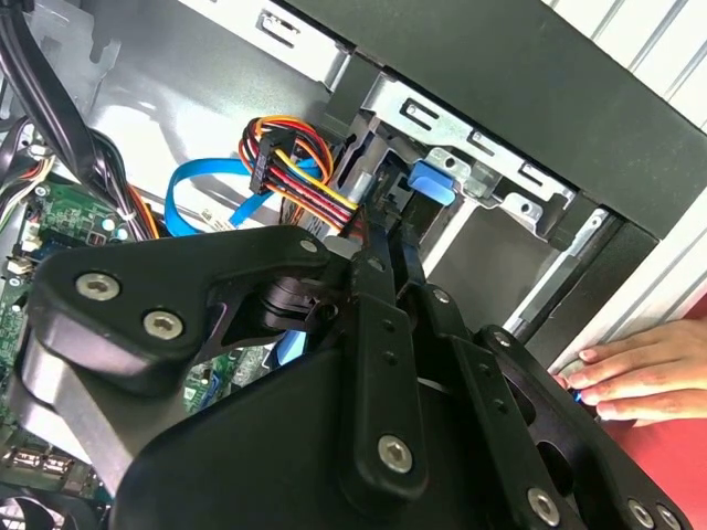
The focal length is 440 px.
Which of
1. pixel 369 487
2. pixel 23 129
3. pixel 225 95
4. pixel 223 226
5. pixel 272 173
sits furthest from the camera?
pixel 225 95

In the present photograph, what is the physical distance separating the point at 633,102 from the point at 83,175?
22.0 cm

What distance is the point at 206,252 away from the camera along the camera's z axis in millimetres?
91

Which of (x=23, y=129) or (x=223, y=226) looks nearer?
(x=23, y=129)

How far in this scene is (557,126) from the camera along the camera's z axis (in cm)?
13.6

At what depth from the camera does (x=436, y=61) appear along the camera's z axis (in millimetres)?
123

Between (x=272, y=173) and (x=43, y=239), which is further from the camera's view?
(x=43, y=239)

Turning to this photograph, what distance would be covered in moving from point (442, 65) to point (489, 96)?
1.8cm

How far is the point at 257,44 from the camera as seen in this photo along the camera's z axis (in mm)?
119

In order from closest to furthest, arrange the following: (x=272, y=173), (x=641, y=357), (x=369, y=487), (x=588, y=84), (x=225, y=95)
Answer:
(x=369, y=487), (x=588, y=84), (x=272, y=173), (x=225, y=95), (x=641, y=357)

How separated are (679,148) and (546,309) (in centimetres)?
7.1

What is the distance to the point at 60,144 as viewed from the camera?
17.0cm

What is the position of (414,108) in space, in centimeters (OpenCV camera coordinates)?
(1.9, -4.7, 13.3)

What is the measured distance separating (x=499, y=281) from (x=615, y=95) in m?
0.10

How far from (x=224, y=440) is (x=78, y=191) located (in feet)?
0.93

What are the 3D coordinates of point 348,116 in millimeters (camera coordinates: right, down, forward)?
(-1, -43, 131)

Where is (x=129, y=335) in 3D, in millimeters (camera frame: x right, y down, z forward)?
(-34, 11, 66)

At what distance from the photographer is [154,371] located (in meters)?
0.07

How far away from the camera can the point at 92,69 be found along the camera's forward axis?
0.692 ft

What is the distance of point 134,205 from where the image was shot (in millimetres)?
232

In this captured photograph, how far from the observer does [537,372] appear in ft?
0.37

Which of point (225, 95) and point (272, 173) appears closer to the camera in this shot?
point (272, 173)

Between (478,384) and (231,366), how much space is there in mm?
298
